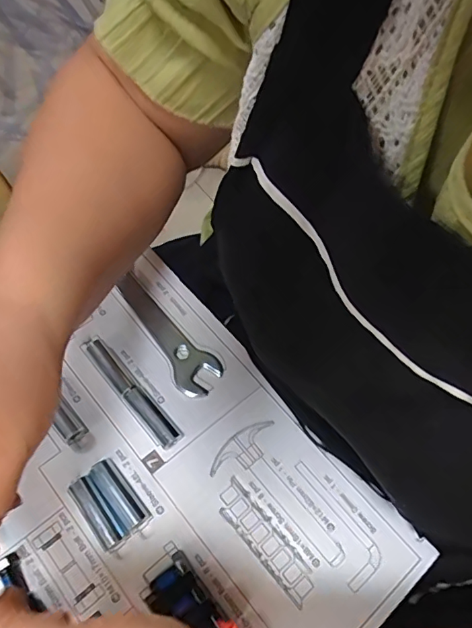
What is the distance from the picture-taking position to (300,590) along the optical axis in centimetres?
31.3

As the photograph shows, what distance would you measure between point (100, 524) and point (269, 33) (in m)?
0.288

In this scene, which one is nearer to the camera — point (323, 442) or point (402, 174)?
point (402, 174)

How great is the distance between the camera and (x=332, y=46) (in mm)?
208

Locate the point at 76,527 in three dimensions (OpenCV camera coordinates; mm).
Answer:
(-103, 139, 319)

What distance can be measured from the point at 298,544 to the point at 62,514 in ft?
0.512

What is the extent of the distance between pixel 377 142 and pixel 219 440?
0.229 meters

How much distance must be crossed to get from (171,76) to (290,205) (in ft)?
0.368

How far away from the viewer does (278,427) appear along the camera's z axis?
0.361m

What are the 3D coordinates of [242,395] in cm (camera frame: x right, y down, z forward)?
(0.5, 6.1, 37.0)

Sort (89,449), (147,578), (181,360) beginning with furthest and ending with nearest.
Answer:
(181,360)
(89,449)
(147,578)

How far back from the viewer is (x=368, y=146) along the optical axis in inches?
8.36

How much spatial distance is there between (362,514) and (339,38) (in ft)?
0.939

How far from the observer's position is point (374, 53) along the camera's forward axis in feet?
0.658

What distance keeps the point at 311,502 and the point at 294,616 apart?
0.228 ft

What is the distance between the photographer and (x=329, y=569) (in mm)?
320

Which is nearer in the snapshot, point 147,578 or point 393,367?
point 393,367

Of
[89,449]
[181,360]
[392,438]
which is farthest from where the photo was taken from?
[181,360]

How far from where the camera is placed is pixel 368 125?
0.209 m

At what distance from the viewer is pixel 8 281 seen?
237mm

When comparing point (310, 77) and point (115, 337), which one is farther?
point (115, 337)

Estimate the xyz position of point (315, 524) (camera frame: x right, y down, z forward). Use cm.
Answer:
(5.3, 14.2, 33.4)

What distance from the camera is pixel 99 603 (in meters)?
0.301
